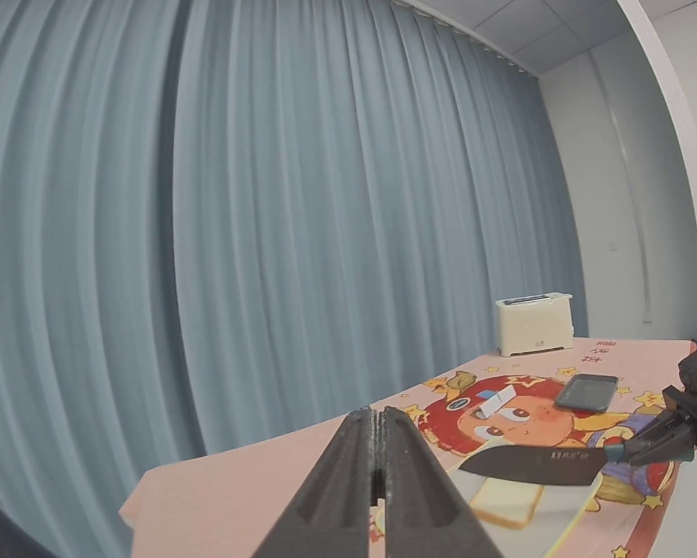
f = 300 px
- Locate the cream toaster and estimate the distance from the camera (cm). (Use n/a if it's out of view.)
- [531, 325], 78 cm
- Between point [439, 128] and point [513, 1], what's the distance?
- about 133 cm
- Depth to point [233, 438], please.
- about 97 cm
